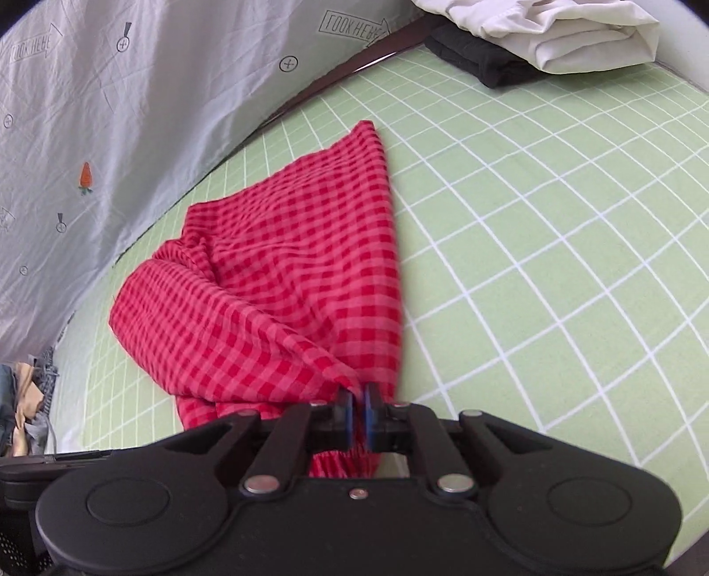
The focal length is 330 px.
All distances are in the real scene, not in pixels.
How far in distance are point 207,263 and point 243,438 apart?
0.797 ft

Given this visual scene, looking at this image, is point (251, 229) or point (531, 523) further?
point (251, 229)

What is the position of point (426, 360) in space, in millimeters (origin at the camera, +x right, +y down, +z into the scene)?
(37, 30, 190)

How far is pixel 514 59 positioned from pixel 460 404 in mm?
342

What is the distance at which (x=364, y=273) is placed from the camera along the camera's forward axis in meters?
0.22

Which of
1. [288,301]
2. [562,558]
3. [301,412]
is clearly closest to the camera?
[562,558]

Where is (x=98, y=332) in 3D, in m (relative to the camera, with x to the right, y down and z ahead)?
(-0.462, 0.040, 0.446)

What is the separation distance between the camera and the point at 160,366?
22.8cm

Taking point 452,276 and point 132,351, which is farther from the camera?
point 132,351

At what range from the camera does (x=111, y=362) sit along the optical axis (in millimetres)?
371

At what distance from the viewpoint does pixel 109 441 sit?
29.7cm

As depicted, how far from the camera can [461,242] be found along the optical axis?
21.7 centimetres

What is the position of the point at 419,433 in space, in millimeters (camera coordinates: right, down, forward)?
(14, 31, 79)

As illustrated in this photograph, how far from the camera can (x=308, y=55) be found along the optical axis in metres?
0.39

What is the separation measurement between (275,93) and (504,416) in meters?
0.51

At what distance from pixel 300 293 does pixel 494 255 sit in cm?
13.8

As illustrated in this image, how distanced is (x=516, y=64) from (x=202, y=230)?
15.90 inches

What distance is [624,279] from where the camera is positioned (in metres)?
0.15

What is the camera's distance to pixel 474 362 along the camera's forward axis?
0.18 m

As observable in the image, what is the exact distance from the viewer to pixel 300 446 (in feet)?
0.24

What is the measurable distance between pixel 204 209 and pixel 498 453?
41.0cm

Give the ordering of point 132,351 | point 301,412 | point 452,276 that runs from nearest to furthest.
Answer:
point 301,412 → point 452,276 → point 132,351

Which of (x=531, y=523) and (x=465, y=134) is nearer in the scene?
(x=531, y=523)
